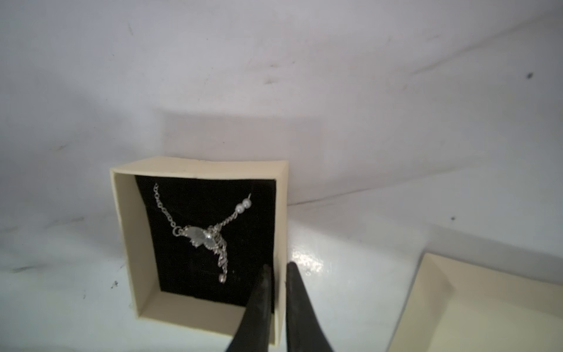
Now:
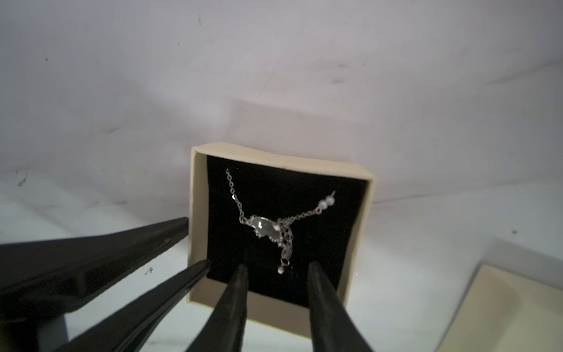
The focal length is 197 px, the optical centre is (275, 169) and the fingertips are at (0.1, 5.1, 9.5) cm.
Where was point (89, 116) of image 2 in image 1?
[35, 135]
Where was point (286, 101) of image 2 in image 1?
[223, 106]
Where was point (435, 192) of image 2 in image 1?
[375, 185]
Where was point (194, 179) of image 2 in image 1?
[118, 199]
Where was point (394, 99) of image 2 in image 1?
[326, 96]
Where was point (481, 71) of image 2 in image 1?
[407, 61]
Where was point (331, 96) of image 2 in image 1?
[266, 97]
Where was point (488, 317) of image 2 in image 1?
[430, 305]
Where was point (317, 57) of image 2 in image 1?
[249, 58]
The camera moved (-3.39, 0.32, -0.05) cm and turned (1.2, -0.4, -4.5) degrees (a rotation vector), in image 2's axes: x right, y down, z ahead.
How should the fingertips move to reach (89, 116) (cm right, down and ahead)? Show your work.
Same point in image 1: (35, 135)
Lens distortion: small
Corrected for the turn = (35, 135) rotated by (-1.2, 0.4, 4.5) degrees = (43, 121)
Shift in x = 43 − 89 = -46 px
Pixels from centre = 43 − 275 = -232 px
Depth = (focal length × move right − pixels from centre × move ahead) ÷ shift = (197 × (-3.39) − (-232) × (-0.05)) ÷ (-46) = (-667.83 − 11.6) ÷ (-46) = -679.43 ÷ (-46) = 14.8 cm
Right of the camera ≈ -14.0 cm
Down from the camera ≈ -3.7 cm
From the fingertips = (right, down, depth) − fingertips = (-14.0, -3.7, 14.8) − (0.1, 5.1, 9.5) = (-14.1, -8.8, 5.3) cm
Is that point where the fingertips would close? no
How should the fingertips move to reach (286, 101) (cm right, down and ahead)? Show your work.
Same point in image 1: (223, 106)
Lens distortion: small
Corrected for the turn = (223, 106) rotated by (-1.2, 0.4, 4.5) degrees = (230, 107)
Shift in x = 230 − 286 = -56 px
Pixels from centre = 230 − 275 = -45 px
Depth = (focal length × move right − pixels from centre × move ahead) ÷ shift = (197 × (-3.39) − (-45) × (-0.05)) ÷ (-56) = (-667.83 − 2.25) ÷ (-56) = -670.08 ÷ (-56) = 12.0 cm
Right of the camera ≈ 0.7 cm
Down from the camera ≈ -3.9 cm
From the fingertips = (right, down, depth) − fingertips = (0.7, -3.9, 12.0) − (0.1, 5.1, 9.5) = (0.6, -9.0, 2.5) cm
Is that point where the fingertips would close? no
